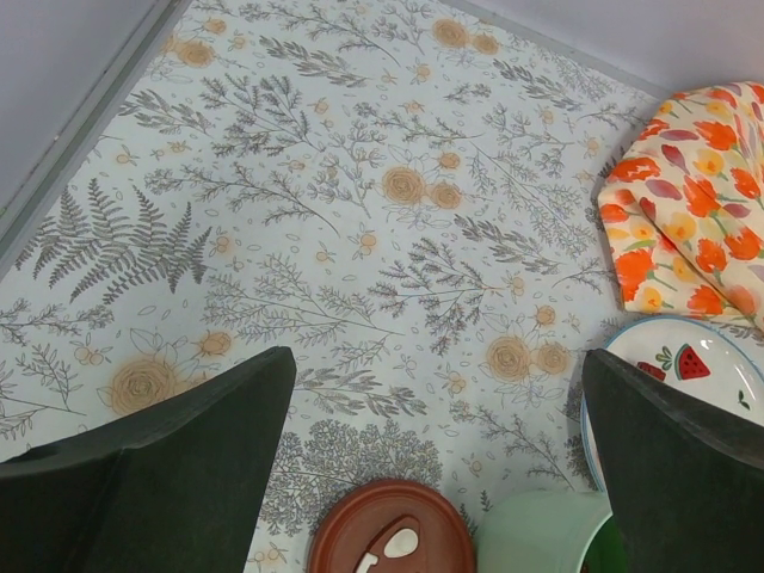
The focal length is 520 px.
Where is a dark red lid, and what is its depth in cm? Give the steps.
Pixel: (389, 506)
Endpoints: (320, 526), (464, 526)
Apparent size = 464 - 320 = 144 px
Actual size ≈ 10.1 cm
Depth = focal length × actual size / apparent size = 520 × 10.1 / 144 = 36.5 cm
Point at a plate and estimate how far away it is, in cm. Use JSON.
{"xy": [698, 363], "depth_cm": 47.9}
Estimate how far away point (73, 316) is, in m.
0.363
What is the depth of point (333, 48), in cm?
50.4
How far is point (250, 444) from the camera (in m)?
0.116
